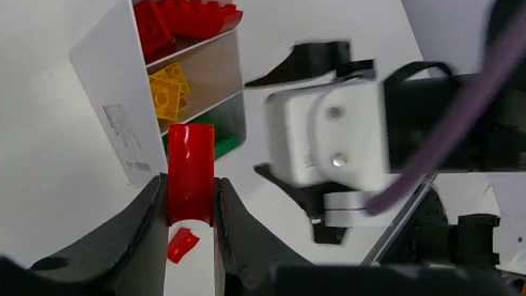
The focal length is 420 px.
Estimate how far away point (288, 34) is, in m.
0.54
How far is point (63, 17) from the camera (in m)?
0.37
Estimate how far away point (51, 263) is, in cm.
7.3
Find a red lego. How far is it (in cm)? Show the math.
Position in the image: (196, 19)
Edge pixels: (196, 37), (201, 1)
Apparent span = sqrt((201 - 196)**2 + (37 - 1)**2) = 36 px
Real span ~ 2.7 cm
Depth = focal length * real span / apparent span = 420 * 2.7 / 36 = 31.5 cm
